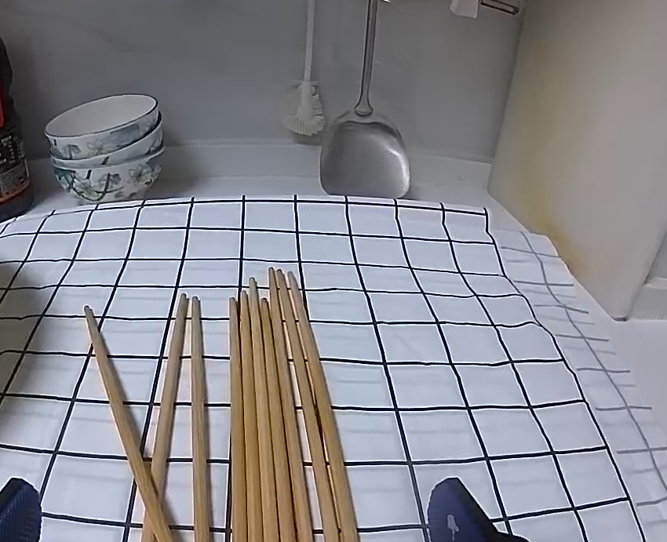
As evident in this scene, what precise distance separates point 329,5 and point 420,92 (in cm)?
14.9

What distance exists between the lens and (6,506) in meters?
0.074

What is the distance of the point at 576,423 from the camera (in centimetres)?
27.9

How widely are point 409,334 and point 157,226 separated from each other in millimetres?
233

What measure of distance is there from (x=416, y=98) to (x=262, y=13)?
0.661ft

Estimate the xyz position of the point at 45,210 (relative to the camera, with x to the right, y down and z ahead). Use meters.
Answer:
(-0.301, -0.077, 0.449)

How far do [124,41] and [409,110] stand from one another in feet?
1.090

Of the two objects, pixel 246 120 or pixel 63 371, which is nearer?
pixel 63 371

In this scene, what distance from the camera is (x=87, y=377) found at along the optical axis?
257 mm

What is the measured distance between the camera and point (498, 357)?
324mm

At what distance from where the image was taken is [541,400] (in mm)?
294

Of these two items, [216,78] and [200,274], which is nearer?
[200,274]

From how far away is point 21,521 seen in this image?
0.257 feet

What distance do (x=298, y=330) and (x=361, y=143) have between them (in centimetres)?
23.6

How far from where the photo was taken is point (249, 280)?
1.197ft

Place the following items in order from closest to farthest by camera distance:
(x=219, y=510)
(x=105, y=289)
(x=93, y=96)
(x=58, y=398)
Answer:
1. (x=219, y=510)
2. (x=58, y=398)
3. (x=105, y=289)
4. (x=93, y=96)

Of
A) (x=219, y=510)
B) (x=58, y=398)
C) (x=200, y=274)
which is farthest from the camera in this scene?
(x=200, y=274)

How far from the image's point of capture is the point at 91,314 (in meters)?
0.302

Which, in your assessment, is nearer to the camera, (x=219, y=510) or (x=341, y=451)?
(x=219, y=510)

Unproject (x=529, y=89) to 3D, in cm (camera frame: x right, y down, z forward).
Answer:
(23.8, -22.1, 51.4)

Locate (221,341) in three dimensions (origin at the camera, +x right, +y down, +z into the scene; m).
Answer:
(-0.072, 0.045, 0.302)

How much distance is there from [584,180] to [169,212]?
1.330 ft

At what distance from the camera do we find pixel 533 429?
10.68 inches
